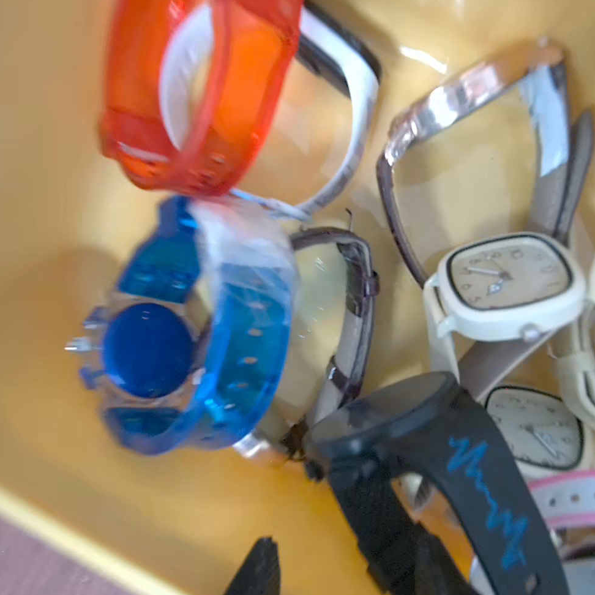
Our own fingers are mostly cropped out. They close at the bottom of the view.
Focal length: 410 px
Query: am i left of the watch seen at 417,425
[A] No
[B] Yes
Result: B
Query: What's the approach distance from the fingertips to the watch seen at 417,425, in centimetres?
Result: 1.3 centimetres
